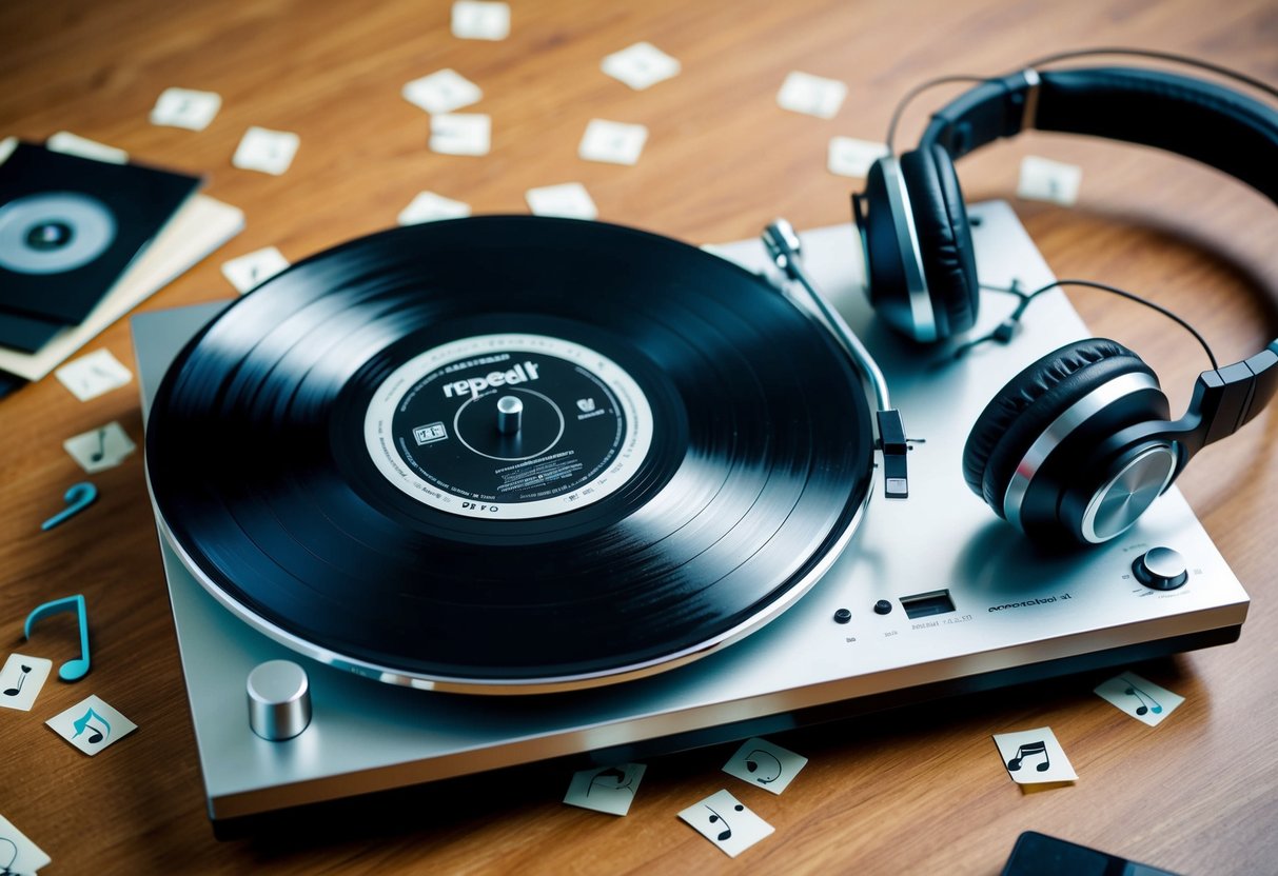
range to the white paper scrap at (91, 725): 0.86 metres
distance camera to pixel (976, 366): 0.97 metres
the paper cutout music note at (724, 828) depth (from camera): 0.83 metres
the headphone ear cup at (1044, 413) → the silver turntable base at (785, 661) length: 0.14 metres
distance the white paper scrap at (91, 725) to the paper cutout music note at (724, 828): 0.25 metres
